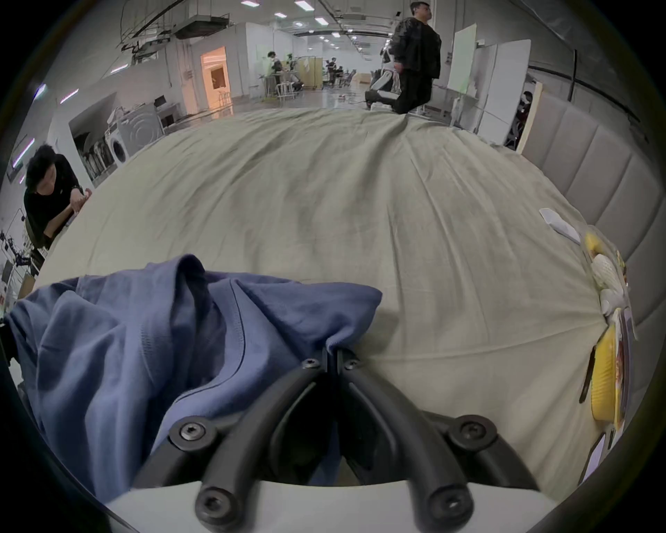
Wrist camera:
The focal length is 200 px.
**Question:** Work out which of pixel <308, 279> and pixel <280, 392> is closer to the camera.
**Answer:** Pixel <280, 392>.

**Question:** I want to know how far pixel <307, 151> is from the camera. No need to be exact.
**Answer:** 11 in.

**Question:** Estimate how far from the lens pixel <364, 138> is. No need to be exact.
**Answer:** 13 in.

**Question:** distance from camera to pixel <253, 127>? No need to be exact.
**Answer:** 16 in.

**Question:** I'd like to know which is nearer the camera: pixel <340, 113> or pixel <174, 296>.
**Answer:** Pixel <174, 296>.

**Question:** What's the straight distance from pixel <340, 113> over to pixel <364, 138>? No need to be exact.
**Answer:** 10 in.

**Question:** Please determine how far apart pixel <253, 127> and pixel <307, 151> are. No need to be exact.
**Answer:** 11 in.

